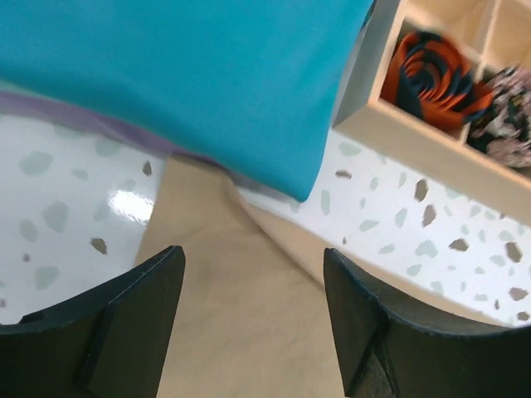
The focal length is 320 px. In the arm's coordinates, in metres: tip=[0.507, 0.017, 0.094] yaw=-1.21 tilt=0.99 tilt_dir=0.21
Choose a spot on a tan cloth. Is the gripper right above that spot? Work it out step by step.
Tan cloth: at (251, 337)
Spot straight below the gripper: (229, 251)
Error right in the picture ≈ 0.018 m
Error up in the picture ≈ -0.061 m
Picture right, in the arm's axes = (cos(yaw), sin(yaw)) = (cos(-1.21), sin(-1.21)) = (0.353, -0.936)
Picture up, in the arm's axes = (-sin(yaw), cos(yaw)) = (0.936, 0.353)
Move = error right * picture right + error up * picture up = 0.018 * (0.353, -0.936) + (-0.061) * (0.936, 0.353) = (-0.051, -0.038) m
Target = tip + move = (0.507, 0.017) + (-0.051, -0.038) = (0.456, -0.021) m
Length of the move = sqrt((-0.051)^2 + (-0.038)^2) = 0.064 m
Lined up (within 0.02 m)? 0.064 >= 0.02, so no
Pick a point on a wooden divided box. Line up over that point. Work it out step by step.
Wooden divided box: at (489, 29)
Spot straight below the gripper: (229, 251)
Error right in the picture ≈ 0.193 m
Error up in the picture ≈ 0.173 m
Picture right, in the arm's axes = (cos(yaw), sin(yaw)) = (cos(-1.21), sin(-1.21)) = (0.353, -0.936)
Picture up, in the arm's axes = (-sin(yaw), cos(yaw)) = (0.936, 0.353)
Move = error right * picture right + error up * picture up = 0.193 * (0.353, -0.936) + 0.173 * (0.936, 0.353) = (0.230, -0.120) m
Target = tip + move = (0.507, 0.017) + (0.230, -0.120) = (0.737, -0.103) m
Length of the move = sqrt(0.230^2 + (-0.120)^2) = 0.259 m
Lined up already (within 0.02 m)? 0.259 >= 0.02, so no
